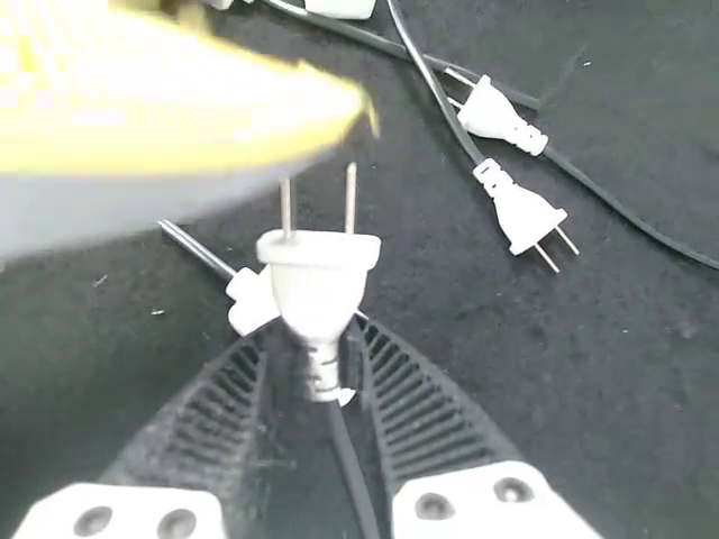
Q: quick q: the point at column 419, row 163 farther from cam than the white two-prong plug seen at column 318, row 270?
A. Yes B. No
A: A
